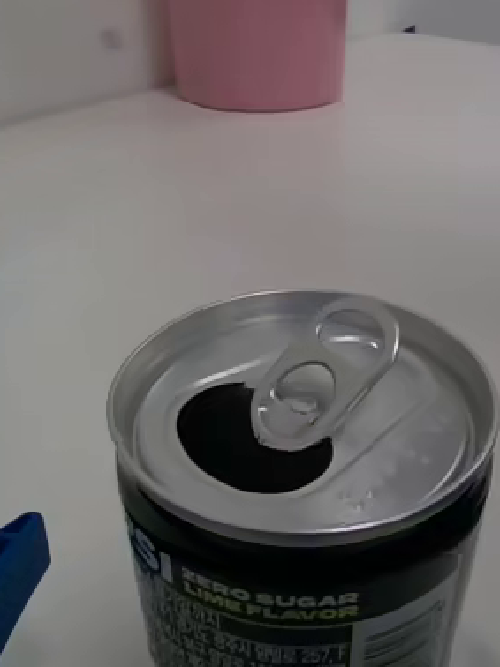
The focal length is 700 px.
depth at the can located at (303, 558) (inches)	3.1
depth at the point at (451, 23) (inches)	38.0
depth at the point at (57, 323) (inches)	12.2
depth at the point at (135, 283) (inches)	13.3
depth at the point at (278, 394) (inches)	3.9
